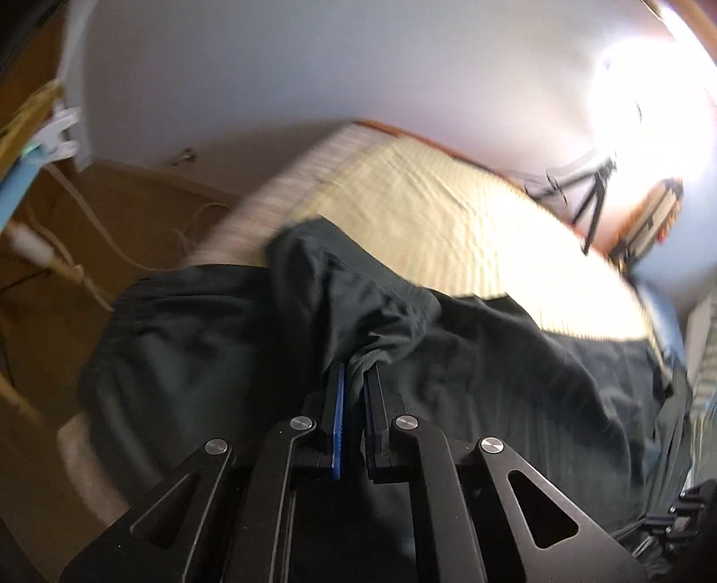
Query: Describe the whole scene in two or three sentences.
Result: A black two-jawed gripper is pinching a dark piece of cloth that is spread over a surface with a pale yellow, ribbed cover. Behind it is a plain pale wall, with a bright light and a small black tripod towards the right. On the left there is a brown floor with some cables and part of a wooden object.
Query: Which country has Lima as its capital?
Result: Peru
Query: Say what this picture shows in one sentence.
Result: A black gripper is handling a dark cloth on a pale yellow covered surface next to a wall.
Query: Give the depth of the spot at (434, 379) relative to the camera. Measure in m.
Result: 0.138 metres.
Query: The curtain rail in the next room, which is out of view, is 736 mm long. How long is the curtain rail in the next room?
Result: 736 mm
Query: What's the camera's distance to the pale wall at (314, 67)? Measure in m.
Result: Approximately 0.384 metres.
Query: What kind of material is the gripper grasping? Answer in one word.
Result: Fabric
